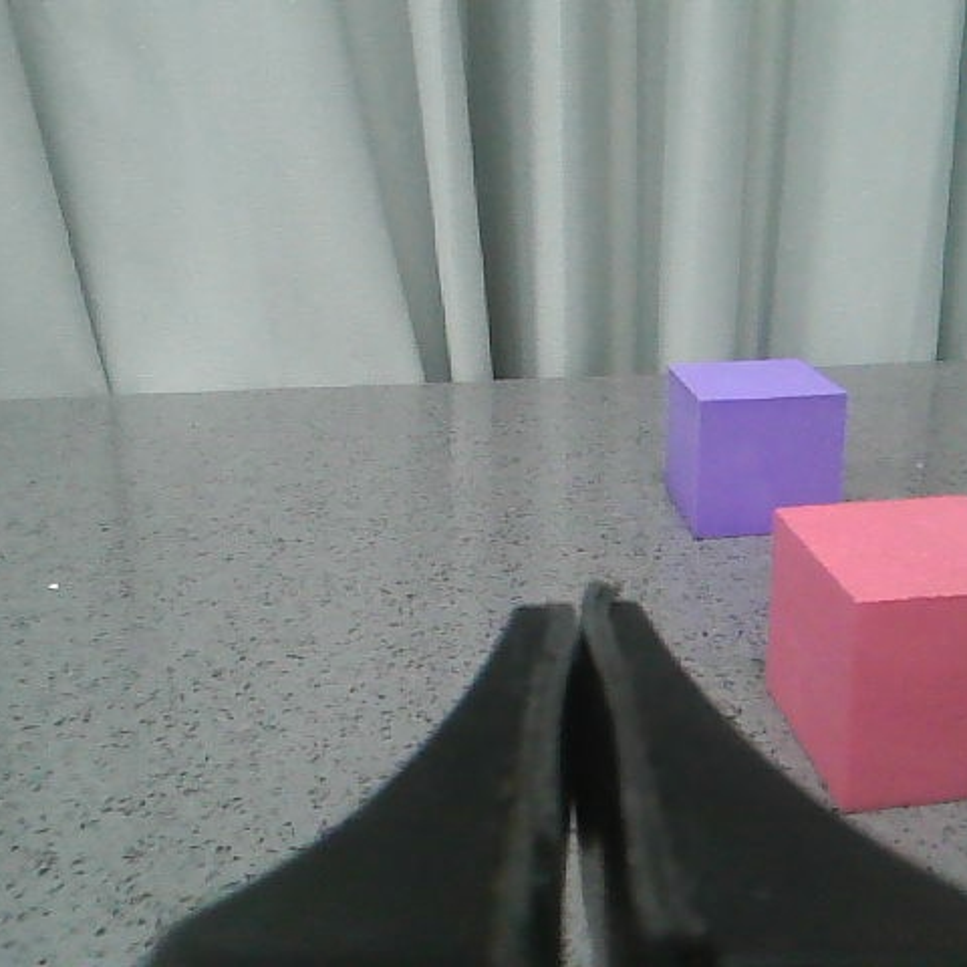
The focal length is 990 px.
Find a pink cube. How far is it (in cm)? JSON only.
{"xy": [927, 633], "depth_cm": 23.5}
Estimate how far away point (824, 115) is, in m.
0.64
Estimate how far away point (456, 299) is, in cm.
63.3
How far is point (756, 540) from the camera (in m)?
0.40
